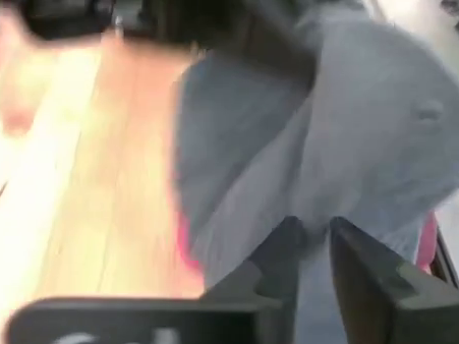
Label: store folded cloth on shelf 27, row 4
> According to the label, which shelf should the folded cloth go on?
shelf 27
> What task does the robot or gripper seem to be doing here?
handling a grey cloth
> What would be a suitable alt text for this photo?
A blurry close-up of a crumpled grey cloth in front of a dark gripper, with a light wooden surface to the left.
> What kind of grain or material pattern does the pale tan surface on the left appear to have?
wood
> how much further forward from the jaw tips to the spot seen at (310, 205)
I need it in centimeters. Answer in a sentence.
That'd be 0.8 centimetres.
> Determine the vertical component, in the gripper camera image, of the spot seen at (310, 205)'s offset from the gripper's pointing line. I need it in centimeters. Tell me briefly.
Should be 0.9 centimetres up.
